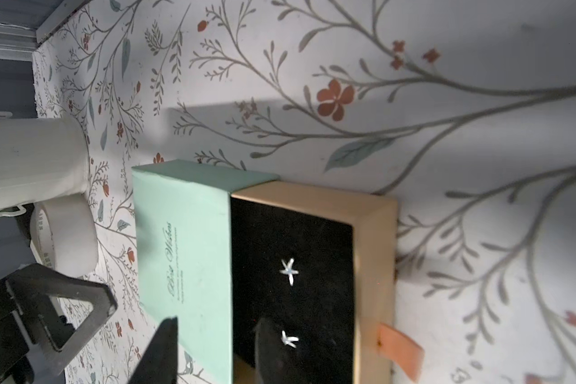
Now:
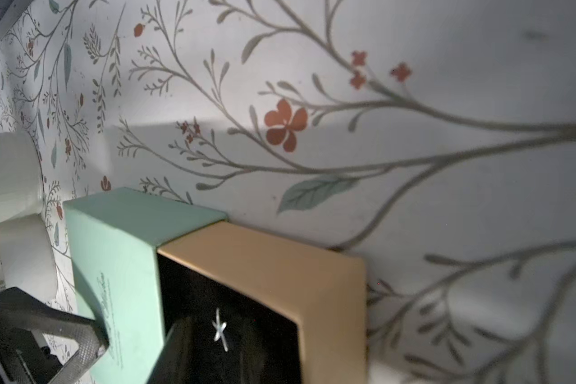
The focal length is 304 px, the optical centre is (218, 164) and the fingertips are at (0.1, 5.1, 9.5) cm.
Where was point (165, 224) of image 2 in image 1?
[232, 179]
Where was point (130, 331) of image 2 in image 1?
[194, 268]
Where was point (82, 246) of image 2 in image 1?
[150, 203]
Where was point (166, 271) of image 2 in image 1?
[236, 214]
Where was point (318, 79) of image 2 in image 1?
[364, 63]
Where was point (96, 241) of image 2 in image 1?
[166, 196]
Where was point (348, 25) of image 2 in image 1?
[390, 21]
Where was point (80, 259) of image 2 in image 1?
[146, 215]
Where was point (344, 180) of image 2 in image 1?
[383, 140]
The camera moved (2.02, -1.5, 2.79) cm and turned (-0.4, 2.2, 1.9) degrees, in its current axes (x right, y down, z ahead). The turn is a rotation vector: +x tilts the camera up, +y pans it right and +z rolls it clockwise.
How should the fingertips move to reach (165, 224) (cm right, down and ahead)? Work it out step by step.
Match in image 1: (232, 179)
Lens distortion: small
Corrected for the turn = (232, 179) rotated by (0.4, -2.2, -1.9) degrees = (221, 177)
Disparity in x = 221 - 165 = 56 px
Pixels from centre = 221 - 218 = 3 px
Depth = (focal length * move right - pixels from centre * move ahead) / disparity = (304 * 2.02 - 3 * 2.79) / 56 = (614.08 - 8.37) / 56 = 605.71 / 56 = 10.8 cm
Right of the camera = (x - centre x) * depth / focal length = (165 - 218) * 10.8 / 304 = -1.9 cm
Down from the camera = (y - centre y) * depth / focal length = (224 - 164) * 10.8 / 304 = 2.1 cm
Offset = (right, down, depth) - fingertips = (-1.9, 2.1, 10.8) - (0.1, 5.1, 9.5) = (-2.0, -3.0, 1.3) cm
If I closed now, would that point be between the fingertips? no
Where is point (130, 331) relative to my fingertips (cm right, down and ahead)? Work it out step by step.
Match in image 1: (194, 268)
Lens distortion: small
Corrected for the turn = (194, 268) rotated by (0.4, -2.2, -1.9) degrees = (186, 267)
Disparity in y = 267 - 331 = -64 px
Pixels from centre = 267 - 164 = 103 px
Depth = (focal length * move down - pixels from centre * move ahead) / disparity = (304 * (-1.5) - 103 * 2.79) / (-64) = (-456 - 287.37) / (-64) = -743.37 / (-64) = 11.6 cm
Right of the camera ≈ -3.4 cm
Down from the camera ≈ 6.0 cm
Offset = (right, down, depth) - fingertips = (-3.4, 6.0, 11.6) - (0.1, 5.1, 9.5) = (-3.5, 0.9, 2.1) cm
If I closed now, would that point be between the fingertips? maybe
